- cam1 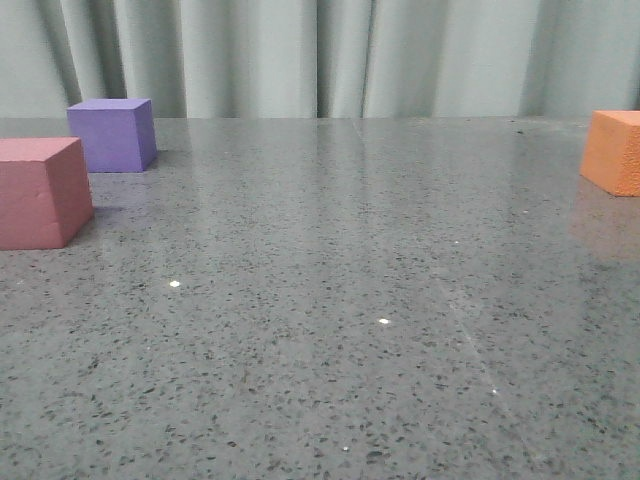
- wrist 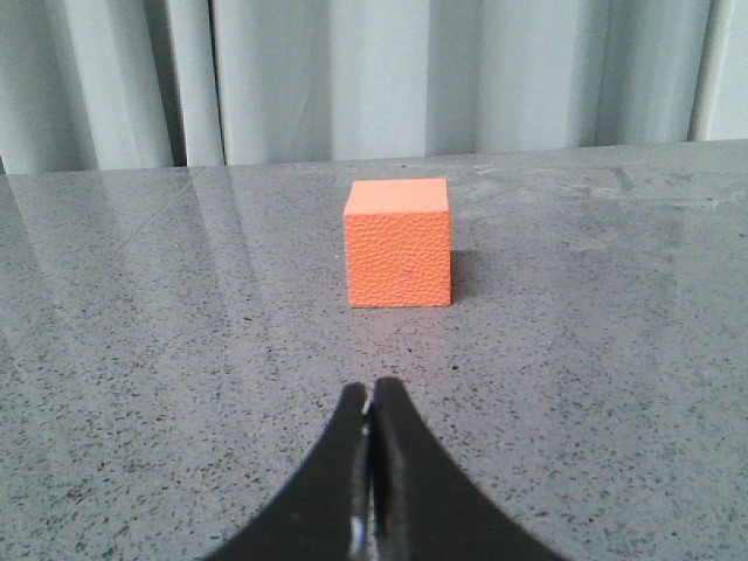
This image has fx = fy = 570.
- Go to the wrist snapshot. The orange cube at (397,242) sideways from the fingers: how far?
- 1.1 cm to the right
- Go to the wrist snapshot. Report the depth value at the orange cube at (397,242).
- 32.4 cm
